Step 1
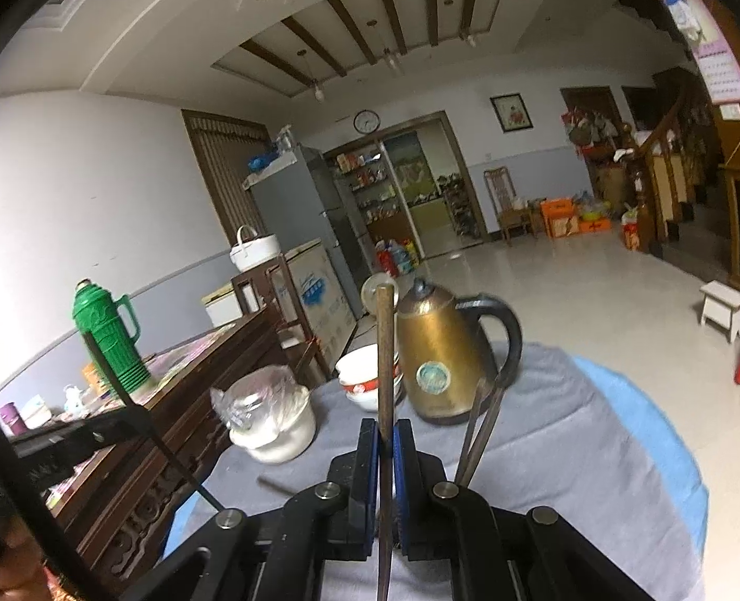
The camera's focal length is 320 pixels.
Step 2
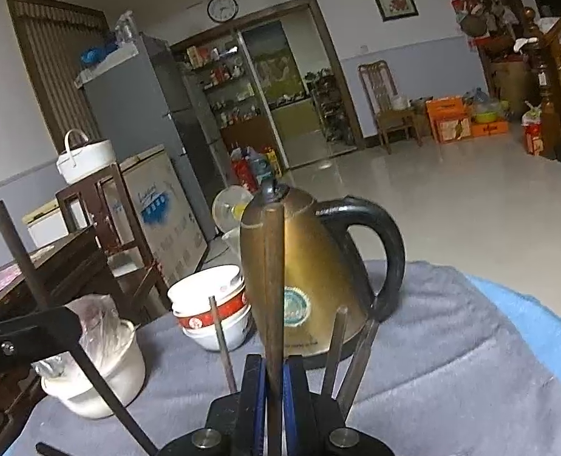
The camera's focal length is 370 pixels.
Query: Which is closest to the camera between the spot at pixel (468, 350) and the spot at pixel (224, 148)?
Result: spot at pixel (468, 350)
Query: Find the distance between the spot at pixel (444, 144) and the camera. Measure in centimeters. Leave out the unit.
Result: 364
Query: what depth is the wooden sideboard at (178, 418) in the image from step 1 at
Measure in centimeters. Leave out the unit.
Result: 60
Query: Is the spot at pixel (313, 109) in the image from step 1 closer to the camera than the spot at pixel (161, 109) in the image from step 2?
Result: No.
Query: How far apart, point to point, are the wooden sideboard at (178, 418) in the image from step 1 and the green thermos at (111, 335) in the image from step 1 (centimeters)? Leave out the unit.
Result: 27
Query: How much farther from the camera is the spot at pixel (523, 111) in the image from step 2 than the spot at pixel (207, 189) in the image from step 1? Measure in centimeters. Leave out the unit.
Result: 125
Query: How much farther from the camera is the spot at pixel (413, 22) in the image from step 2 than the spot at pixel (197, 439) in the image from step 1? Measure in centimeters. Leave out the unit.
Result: 330
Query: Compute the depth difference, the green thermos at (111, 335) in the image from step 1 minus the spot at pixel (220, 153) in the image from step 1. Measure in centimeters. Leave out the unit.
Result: -206
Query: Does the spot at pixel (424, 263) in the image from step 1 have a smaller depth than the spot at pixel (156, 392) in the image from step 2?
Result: No.
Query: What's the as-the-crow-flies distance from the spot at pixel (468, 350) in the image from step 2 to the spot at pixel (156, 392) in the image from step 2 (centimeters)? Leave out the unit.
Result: 44
